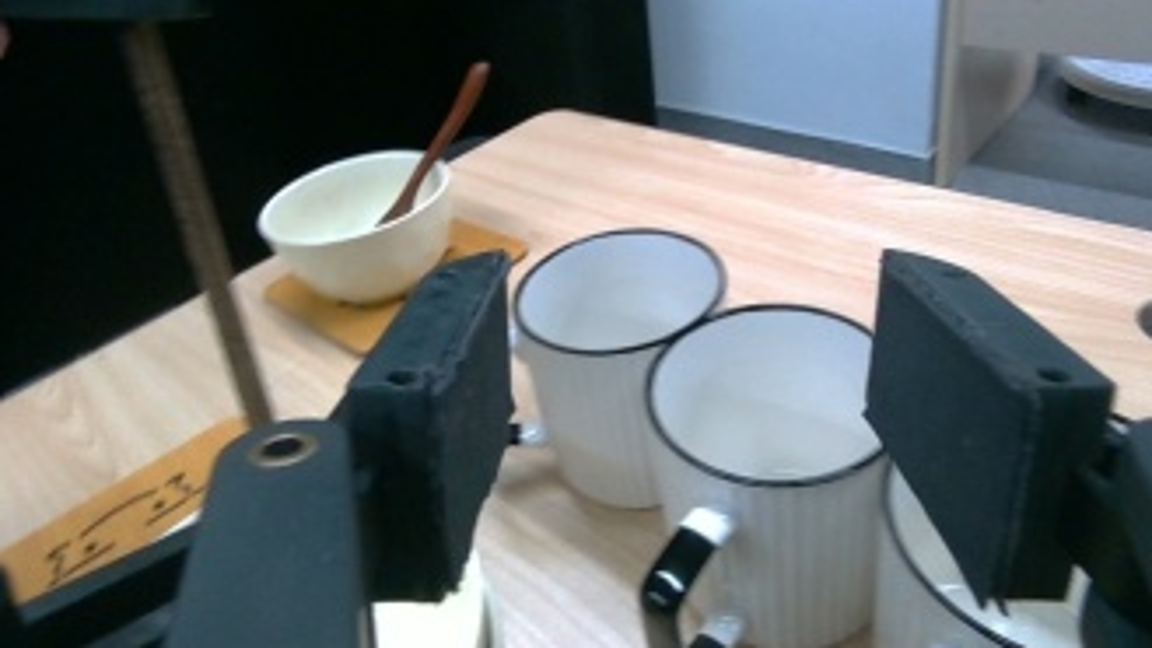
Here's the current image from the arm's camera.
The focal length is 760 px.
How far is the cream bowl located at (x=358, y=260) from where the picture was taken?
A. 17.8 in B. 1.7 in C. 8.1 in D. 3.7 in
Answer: A.
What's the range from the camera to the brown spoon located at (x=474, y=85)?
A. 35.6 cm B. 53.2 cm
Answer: B.
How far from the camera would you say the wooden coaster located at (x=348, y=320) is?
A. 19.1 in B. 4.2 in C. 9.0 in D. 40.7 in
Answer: A.
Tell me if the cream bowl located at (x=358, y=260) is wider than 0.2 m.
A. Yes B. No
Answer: B.
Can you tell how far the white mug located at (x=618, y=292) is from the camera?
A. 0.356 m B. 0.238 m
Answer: A.
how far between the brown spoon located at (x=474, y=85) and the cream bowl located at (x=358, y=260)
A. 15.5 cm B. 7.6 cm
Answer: A.
